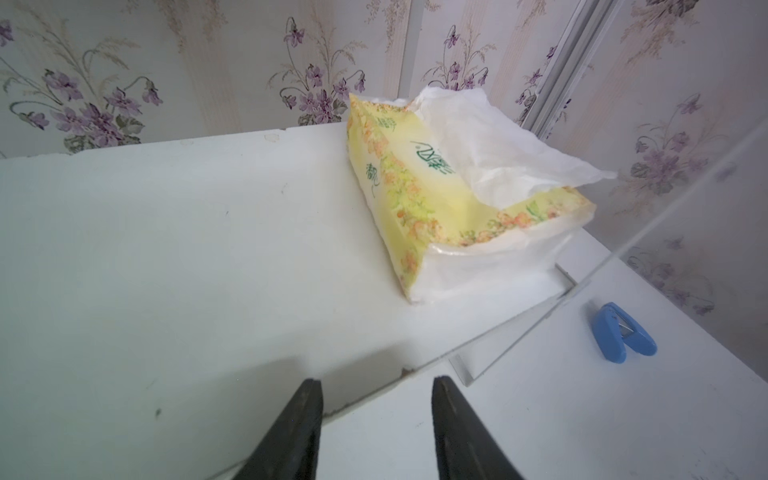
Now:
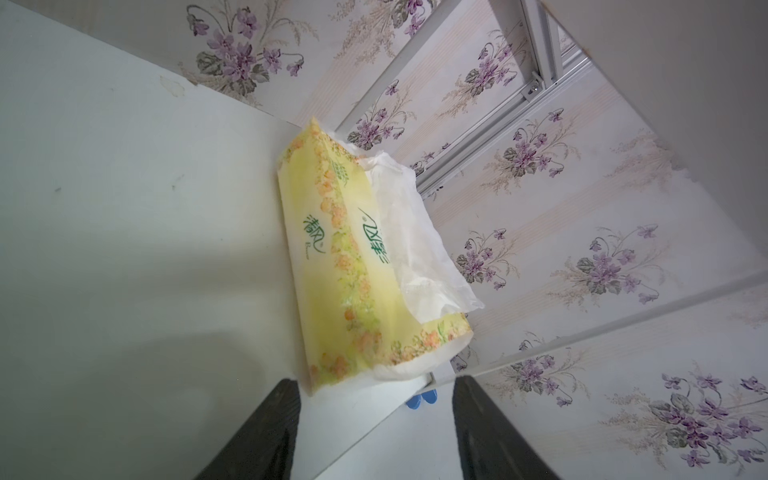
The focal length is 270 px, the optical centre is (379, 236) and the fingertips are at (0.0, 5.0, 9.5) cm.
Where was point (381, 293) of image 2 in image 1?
[442, 195]
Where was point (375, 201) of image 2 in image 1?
[429, 129]
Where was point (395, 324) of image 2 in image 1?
[467, 217]
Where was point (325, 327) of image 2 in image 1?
[391, 233]
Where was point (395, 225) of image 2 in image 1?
[453, 138]
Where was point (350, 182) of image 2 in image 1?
[398, 126]
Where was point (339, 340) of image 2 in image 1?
[401, 237]
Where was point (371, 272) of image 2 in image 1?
[422, 179]
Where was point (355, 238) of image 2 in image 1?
[399, 158]
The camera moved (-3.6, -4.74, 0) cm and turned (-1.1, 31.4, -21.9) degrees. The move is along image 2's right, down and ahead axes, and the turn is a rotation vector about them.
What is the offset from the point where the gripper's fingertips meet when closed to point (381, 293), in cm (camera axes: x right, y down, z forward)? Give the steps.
In image 1: (442, 195)
Lens distortion: small
With the camera's turn undone = (442, 195) rotated by (1.1, -31.4, 21.9) degrees = (306, 187)
Disparity in y = 187 − 293 = -106 px
Pixels from centre = 187 − 236 = -49 px
Depth = (focal length × move down − pixels from centre × move ahead) / disparity = (270 × (-4.74) − (-49) × 0) / (-106) = (-1279.8 − 0) / (-106) = -1279.8 / (-106) = 12.1 cm
Right of the camera ≈ 0.1 cm
Down from the camera ≈ 2.4 cm
Offset = (right, down, depth) − fingertips = (0.1, 2.4, 12.1) − (0.0, 5.0, 9.5) = (0.1, -2.6, 2.6) cm
Between the fingers? no
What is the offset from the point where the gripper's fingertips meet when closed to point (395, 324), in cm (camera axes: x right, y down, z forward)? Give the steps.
In image 1: (467, 217)
Lens distortion: small
With the camera's turn undone = (467, 217) rotated by (1.1, -31.4, 21.9) degrees = (320, 218)
Disparity in y = 218 − 324 = -106 px
Pixels from centre = 218 − 236 = -18 px
Depth = (focal length × move down − pixels from centre × move ahead) / disparity = (270 × (-4.74) − (-18) × 0) / (-106) = (-1279.8 − 0) / (-106) = -1279.8 / (-106) = 12.1 cm
Right of the camera ≈ 0.7 cm
Down from the camera ≈ 3.7 cm
Offset = (right, down, depth) − fingertips = (0.7, 3.7, 12.1) − (0.0, 5.0, 9.5) = (0.7, -1.3, 2.6) cm
Between the fingers? no
